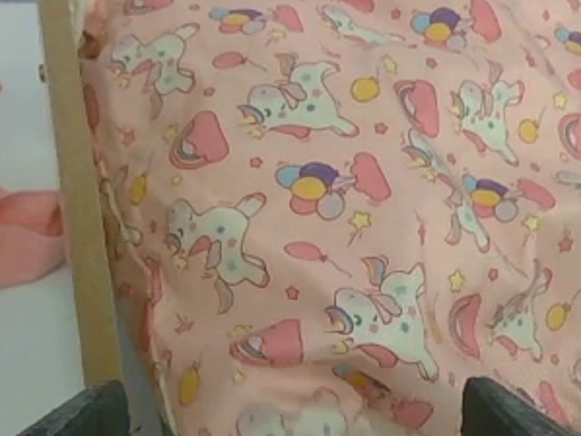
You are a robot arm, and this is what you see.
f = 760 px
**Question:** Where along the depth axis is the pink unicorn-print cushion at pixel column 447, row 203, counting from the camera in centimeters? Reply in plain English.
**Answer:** The pink unicorn-print cushion at pixel column 447, row 203 lies at roughly 35.7 centimeters from the camera.

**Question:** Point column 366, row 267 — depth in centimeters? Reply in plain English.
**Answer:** The z-distance from the camera to point column 366, row 267 is 33.2 centimeters.

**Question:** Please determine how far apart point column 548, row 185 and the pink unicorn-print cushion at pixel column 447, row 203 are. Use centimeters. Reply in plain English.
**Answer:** Going straight from point column 548, row 185 to the pink unicorn-print cushion at pixel column 447, row 203 covers 9.6 centimeters.

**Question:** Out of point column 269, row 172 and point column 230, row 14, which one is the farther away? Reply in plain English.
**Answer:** Looking at point column 269, row 172 and point column 230, row 14, the one further back is point column 230, row 14.

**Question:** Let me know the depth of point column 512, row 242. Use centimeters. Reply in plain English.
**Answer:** The camera is separated from point column 512, row 242 by 39.2 centimeters.

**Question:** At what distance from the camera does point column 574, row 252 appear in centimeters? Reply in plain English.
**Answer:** The range from the camera to point column 574, row 252 is 41.2 centimeters.

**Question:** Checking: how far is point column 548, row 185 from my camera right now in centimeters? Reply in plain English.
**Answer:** The camera sees point column 548, row 185 at a depth of 42.2 centimeters.

